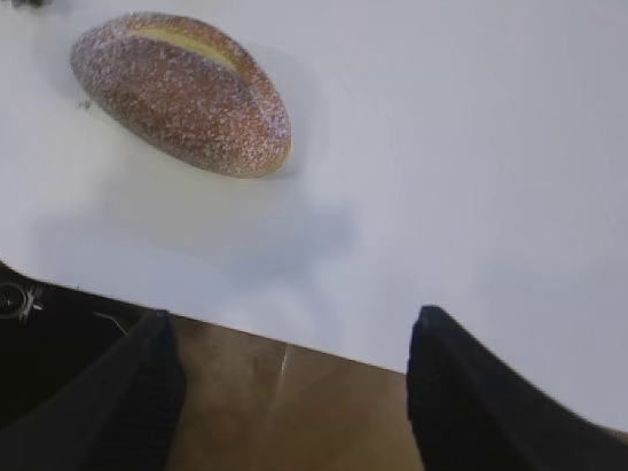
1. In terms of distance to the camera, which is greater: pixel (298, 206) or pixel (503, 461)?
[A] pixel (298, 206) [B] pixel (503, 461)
A
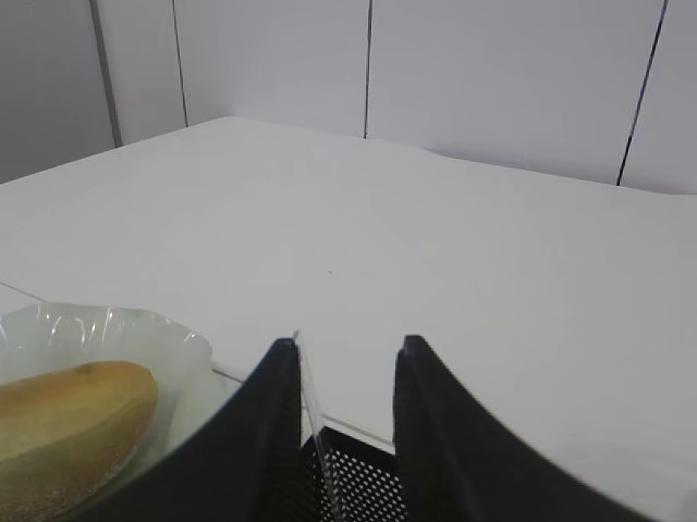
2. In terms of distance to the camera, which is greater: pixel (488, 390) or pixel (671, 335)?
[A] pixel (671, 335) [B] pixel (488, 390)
A
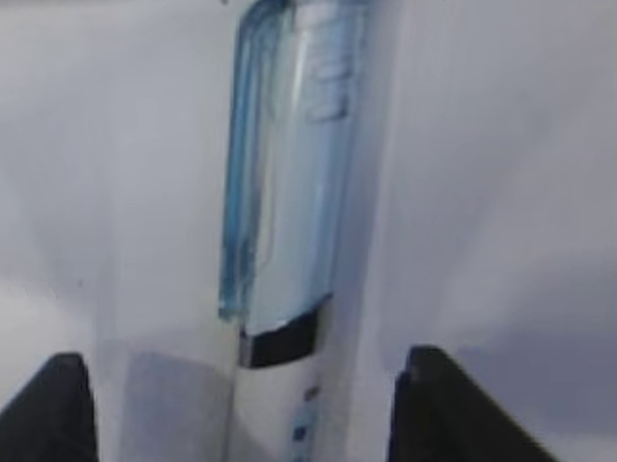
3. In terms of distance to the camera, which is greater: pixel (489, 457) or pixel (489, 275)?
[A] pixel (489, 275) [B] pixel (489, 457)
A
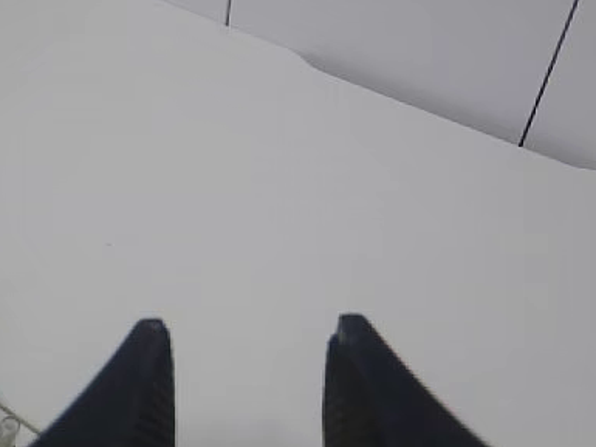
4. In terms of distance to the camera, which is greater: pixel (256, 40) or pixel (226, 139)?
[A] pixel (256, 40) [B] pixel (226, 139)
A
